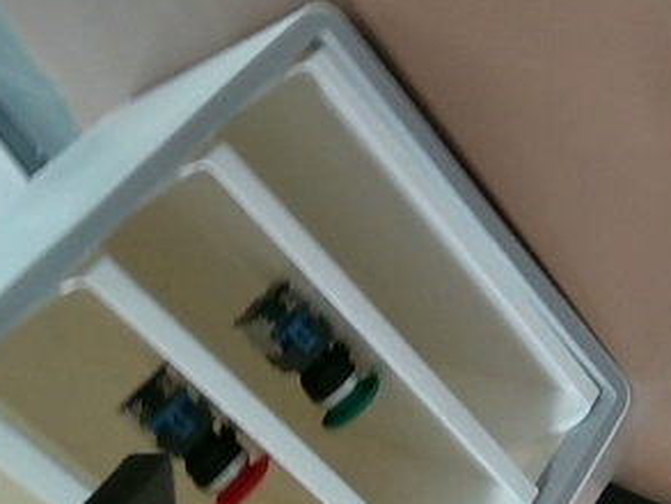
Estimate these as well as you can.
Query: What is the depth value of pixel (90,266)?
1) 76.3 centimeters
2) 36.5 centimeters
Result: 2
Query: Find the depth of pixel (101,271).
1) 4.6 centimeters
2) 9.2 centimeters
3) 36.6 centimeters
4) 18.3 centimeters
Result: 3
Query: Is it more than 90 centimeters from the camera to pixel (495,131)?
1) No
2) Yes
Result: 1
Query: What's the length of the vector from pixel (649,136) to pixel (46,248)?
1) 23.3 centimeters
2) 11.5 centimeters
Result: 1
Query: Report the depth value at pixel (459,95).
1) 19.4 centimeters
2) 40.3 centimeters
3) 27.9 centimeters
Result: 2
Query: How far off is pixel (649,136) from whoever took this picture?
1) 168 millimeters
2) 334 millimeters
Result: 2
